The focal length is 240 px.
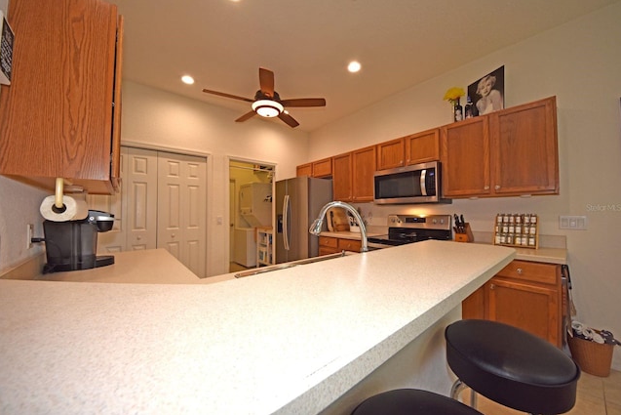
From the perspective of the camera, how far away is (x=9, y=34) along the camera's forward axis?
0.76m

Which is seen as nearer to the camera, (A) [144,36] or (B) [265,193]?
(A) [144,36]

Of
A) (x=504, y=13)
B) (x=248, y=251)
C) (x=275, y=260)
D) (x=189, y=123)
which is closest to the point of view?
(x=504, y=13)

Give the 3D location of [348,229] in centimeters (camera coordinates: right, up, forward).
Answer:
(63, -37, 392)

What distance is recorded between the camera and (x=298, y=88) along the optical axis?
10.4ft

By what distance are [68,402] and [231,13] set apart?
8.54ft

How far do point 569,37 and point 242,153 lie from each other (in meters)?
3.89

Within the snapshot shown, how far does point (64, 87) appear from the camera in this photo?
86cm

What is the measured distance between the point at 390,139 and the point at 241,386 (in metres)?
3.60

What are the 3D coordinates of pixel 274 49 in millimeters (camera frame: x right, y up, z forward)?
(-375, 1642, 2462)

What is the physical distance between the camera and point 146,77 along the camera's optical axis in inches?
115

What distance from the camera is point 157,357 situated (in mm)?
320

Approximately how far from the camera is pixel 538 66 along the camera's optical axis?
224cm

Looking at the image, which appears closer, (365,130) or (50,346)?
(50,346)

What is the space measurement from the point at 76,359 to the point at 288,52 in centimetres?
286

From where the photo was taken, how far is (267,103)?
2.39 metres

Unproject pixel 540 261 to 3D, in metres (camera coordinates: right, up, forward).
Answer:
(1.73, -0.40, 1.78)

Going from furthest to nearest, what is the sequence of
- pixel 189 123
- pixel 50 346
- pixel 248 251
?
1. pixel 248 251
2. pixel 189 123
3. pixel 50 346

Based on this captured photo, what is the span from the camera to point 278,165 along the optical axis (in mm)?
4329

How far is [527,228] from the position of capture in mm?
2149

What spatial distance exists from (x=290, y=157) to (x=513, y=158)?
3301 mm

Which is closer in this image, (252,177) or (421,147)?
(421,147)

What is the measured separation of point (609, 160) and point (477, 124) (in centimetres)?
98
